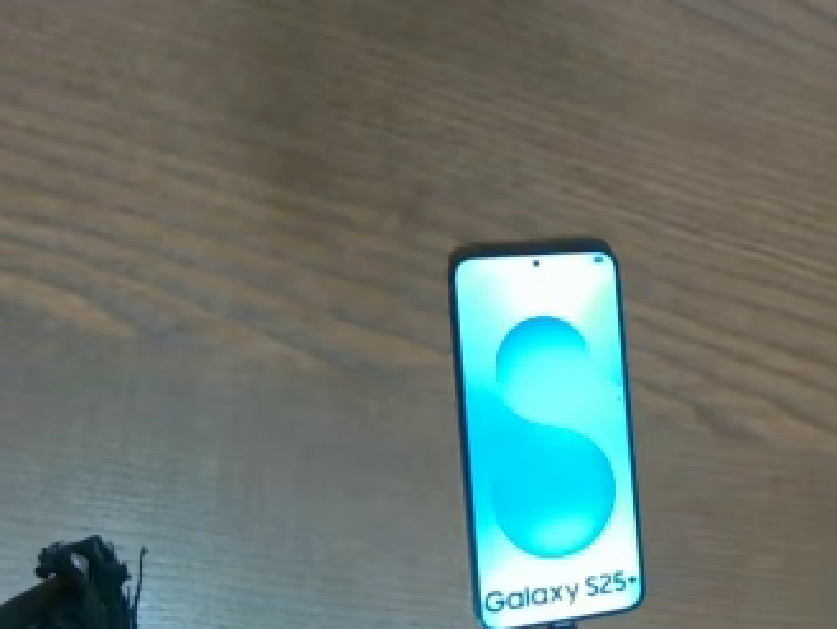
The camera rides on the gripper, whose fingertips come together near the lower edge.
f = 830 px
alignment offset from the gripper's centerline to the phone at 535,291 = 1.7 cm to the right and 6.8 cm down
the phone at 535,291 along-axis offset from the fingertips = 25.6 cm
